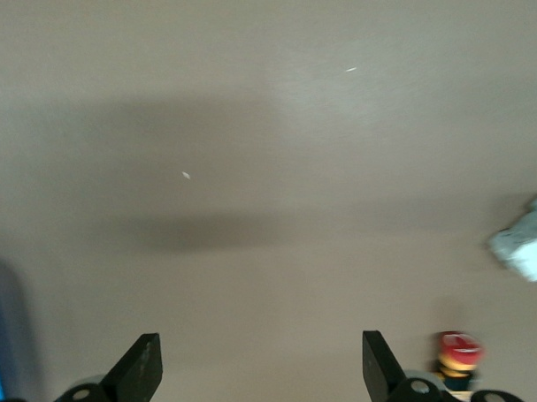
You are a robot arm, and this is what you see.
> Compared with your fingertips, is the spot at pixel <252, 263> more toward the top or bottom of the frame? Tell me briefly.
The spot at pixel <252, 263> is closer to the top edge than the fingertips.
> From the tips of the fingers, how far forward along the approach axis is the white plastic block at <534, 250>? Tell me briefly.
Roughly 14.1 centimetres ahead of the tips.
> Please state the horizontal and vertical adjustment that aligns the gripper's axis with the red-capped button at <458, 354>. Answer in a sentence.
To line the gripper up with the red-capped button at <458, 354> in its own frame, it should move 18.9 centimetres to the right and 10.4 centimetres down.
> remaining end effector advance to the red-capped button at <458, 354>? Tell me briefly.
16.8 centimetres more.
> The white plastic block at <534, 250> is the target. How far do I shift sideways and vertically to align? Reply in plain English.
23.7 centimetres to the right and 1.0 centimetres up to line up with the white plastic block at <534, 250>.
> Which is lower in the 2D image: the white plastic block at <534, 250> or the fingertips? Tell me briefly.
In the 2D image, the fingertips appear lower than the white plastic block at <534, 250>.
